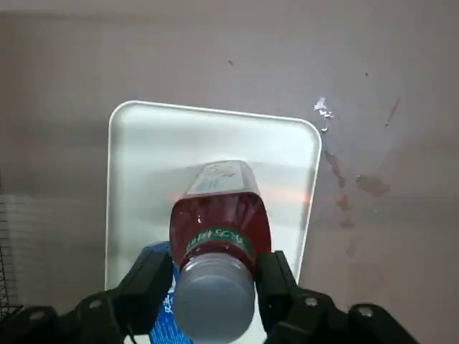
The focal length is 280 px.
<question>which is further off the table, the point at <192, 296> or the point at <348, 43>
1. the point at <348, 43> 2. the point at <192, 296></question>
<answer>2</answer>
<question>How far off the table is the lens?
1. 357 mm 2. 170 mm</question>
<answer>1</answer>
